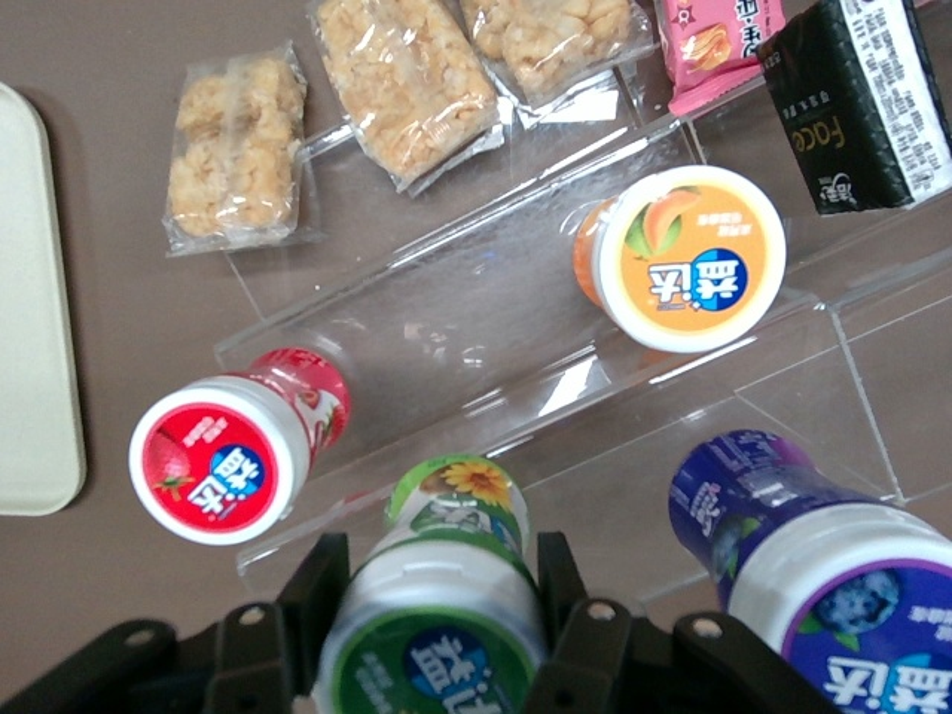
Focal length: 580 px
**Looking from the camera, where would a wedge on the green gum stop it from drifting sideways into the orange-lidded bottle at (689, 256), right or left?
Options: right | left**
right

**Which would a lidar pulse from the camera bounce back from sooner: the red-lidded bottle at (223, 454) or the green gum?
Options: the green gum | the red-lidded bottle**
the green gum

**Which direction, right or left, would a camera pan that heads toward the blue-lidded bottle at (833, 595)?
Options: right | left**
right

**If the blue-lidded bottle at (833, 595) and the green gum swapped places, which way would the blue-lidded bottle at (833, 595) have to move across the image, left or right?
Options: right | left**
left

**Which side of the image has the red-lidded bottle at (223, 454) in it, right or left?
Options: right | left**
left

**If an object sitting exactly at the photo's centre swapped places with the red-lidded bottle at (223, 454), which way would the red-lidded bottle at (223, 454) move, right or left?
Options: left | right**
right

